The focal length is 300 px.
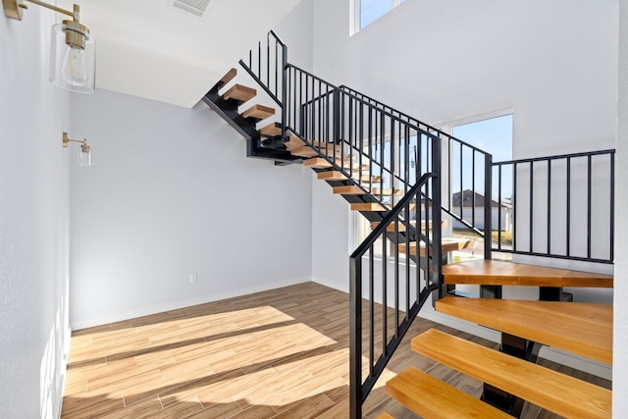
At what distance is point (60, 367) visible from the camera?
2137 millimetres

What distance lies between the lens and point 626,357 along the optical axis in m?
0.86

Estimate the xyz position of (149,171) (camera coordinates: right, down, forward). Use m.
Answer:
(-2.05, -0.48, 3.78)

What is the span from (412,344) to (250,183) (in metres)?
3.47

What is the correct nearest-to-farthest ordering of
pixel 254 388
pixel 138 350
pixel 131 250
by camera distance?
1. pixel 254 388
2. pixel 138 350
3. pixel 131 250

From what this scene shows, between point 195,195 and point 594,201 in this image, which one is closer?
point 594,201

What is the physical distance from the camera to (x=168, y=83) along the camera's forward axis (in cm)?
311

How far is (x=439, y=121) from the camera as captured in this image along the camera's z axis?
11.6 feet

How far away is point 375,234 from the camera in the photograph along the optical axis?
66.2 inches

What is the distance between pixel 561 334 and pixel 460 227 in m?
1.96

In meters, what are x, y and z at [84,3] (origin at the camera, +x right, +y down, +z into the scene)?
(-1.43, -1.29, 1.89)

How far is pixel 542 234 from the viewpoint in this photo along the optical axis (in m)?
2.78

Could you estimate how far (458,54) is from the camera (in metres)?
3.37

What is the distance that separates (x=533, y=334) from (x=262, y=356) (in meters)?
2.13

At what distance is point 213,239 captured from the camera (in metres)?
4.31

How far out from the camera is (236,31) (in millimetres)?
2252

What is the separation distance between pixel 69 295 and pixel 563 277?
446 cm

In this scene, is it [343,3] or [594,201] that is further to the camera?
[343,3]

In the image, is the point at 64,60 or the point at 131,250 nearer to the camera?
the point at 64,60

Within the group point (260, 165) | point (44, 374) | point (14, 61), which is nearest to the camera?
point (14, 61)

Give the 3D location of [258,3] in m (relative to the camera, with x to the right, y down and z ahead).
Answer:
(-0.36, -1.34, 1.96)

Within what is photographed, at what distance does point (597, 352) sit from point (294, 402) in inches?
69.4

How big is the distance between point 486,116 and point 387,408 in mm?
2908
